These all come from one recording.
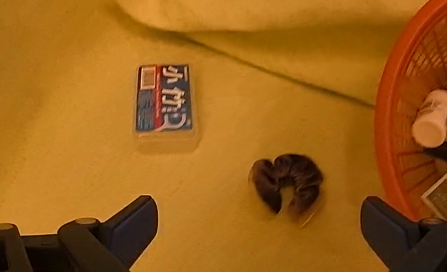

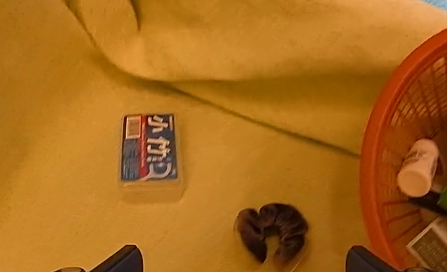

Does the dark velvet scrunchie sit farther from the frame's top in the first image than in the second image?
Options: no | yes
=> no
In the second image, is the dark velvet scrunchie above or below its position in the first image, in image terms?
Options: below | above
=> below
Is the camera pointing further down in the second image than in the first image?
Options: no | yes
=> no
